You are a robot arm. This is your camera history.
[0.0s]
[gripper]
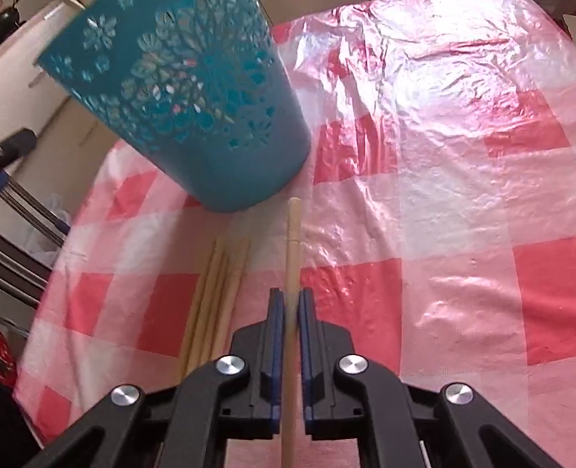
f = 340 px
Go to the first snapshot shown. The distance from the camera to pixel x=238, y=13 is 13.9 cm.
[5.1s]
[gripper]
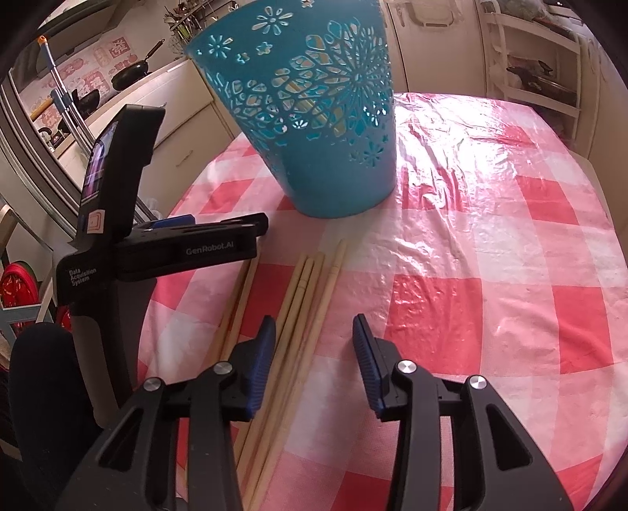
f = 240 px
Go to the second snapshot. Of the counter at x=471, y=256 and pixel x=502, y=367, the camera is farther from the counter at x=471, y=256.
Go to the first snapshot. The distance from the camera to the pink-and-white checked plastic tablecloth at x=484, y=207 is 14.8 cm.
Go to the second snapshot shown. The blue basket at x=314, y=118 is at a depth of 11.4 cm.
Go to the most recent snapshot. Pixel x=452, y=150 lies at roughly 18.9 cm from the camera.
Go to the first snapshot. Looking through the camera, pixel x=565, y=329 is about 10.0 cm away.
